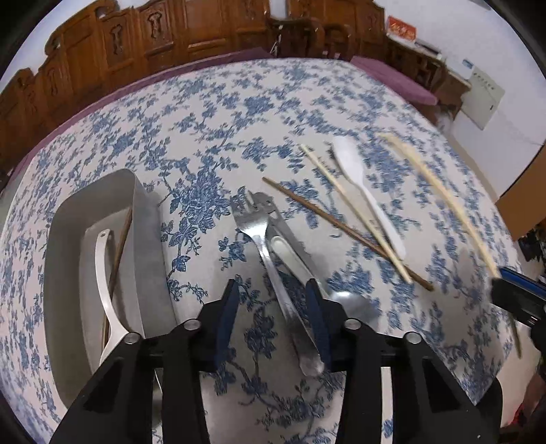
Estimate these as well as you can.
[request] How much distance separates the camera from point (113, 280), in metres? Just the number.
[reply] 0.156
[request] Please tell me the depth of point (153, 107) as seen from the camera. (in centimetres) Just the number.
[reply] 30.8
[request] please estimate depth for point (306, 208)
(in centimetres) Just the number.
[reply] 19.9
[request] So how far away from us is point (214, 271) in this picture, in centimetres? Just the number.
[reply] 16.8
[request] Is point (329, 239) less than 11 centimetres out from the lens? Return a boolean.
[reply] False
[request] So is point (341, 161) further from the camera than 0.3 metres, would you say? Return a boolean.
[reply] False
